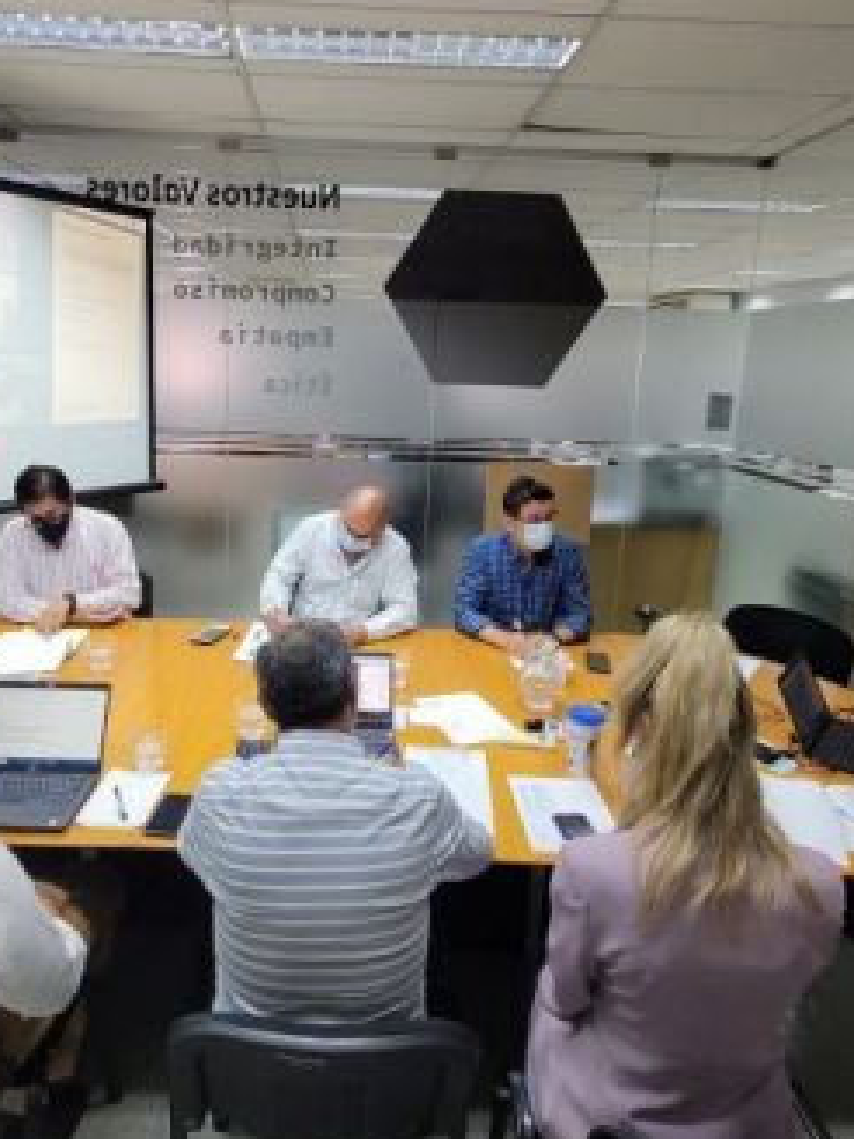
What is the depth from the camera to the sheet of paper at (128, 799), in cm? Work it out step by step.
Edge pixels: (76, 824), (169, 776)
Real size across the line of sight ≈ 25.3 cm
Size in pixels = sqrt((169 - 76)^2 + (824 - 776)^2) = 105 px
Focal length ≈ 820 px
Depth = focal length * real size / size in pixels = 820 * 25.3 / 105 = 197.6 cm
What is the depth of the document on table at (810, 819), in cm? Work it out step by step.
Edge pixels: (761, 776), (844, 865)
Real size across the line of sight ≈ 29.3 cm
Size in pixels = sqrt((844 - 761)^2 + (865 - 776)^2) = 122 px
Depth = focal length * real size / size in pixels = 820 * 29.3 / 122 = 196.9 cm
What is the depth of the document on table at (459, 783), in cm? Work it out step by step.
Edge pixels: (405, 749), (494, 828)
Real size across the line of sight ≈ 30.9 cm
Size in pixels = sqrt((494 - 405)^2 + (828 - 749)^2) = 119 px
Depth = focal length * real size / size in pixels = 820 * 30.9 / 119 = 212.9 cm
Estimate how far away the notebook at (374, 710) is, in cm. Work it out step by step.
Edge pixels: (376, 652), (376, 754)
Real size across the line of sight ≈ 30.3 cm
Size in pixels = 754 - 652 = 102 px
Depth = focal length * real size / size in pixels = 820 * 30.3 / 102 = 243.6 cm
